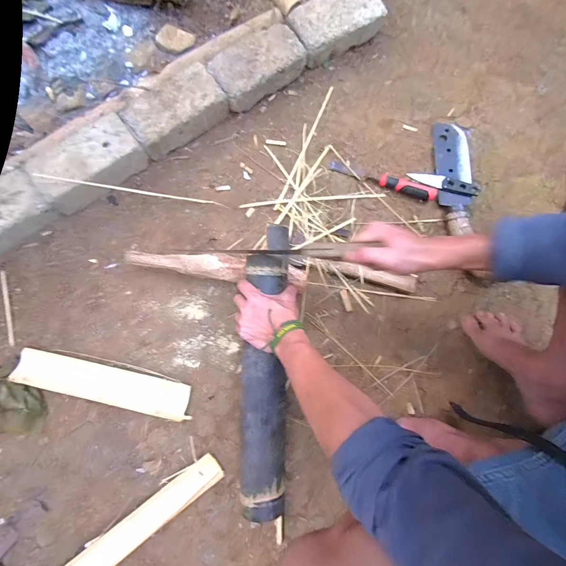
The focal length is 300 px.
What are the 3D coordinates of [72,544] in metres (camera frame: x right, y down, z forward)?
(-0.377, 0.469, 0.542)

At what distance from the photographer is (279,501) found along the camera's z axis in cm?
50.4

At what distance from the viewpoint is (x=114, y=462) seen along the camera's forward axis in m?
0.571

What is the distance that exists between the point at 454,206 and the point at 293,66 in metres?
0.473

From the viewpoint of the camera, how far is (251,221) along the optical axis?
661 millimetres

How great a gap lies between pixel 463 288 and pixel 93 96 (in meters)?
0.894

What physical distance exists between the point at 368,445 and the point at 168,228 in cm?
57.0

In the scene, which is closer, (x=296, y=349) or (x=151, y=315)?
(x=296, y=349)

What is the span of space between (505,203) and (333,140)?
1.343ft

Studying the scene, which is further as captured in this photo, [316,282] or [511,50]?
[511,50]

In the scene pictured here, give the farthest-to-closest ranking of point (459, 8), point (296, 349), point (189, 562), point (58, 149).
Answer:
point (459, 8)
point (58, 149)
point (189, 562)
point (296, 349)

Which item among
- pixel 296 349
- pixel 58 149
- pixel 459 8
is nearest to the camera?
pixel 296 349

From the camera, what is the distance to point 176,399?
0.585 metres

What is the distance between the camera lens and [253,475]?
0.494 metres

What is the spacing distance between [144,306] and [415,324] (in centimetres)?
57.3

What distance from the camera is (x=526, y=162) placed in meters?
0.700

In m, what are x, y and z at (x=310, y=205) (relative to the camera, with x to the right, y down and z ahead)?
(0.061, -0.170, 0.667)

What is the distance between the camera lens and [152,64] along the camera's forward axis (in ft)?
2.171

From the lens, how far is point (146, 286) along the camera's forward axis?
64.6 cm

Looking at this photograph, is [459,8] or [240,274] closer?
[240,274]

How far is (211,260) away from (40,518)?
56.6 cm

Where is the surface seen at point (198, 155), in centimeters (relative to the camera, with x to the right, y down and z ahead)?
(-19.3, -29.1, 68.9)

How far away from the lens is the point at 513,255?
0.350m
